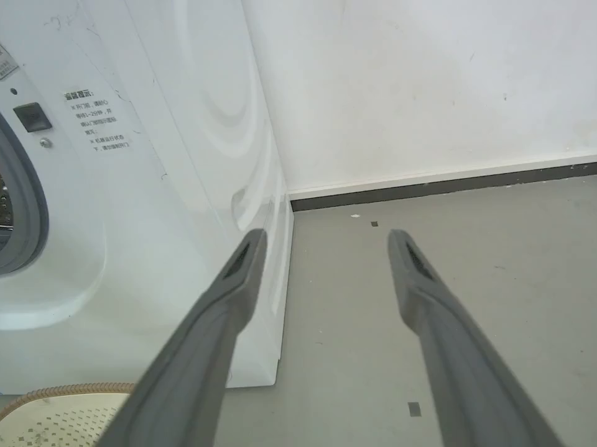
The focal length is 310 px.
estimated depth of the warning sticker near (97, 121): 0.237 m
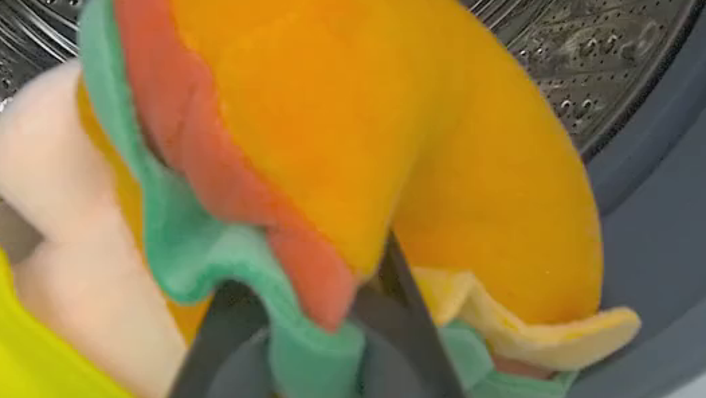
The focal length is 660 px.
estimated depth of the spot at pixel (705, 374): 0.196 m
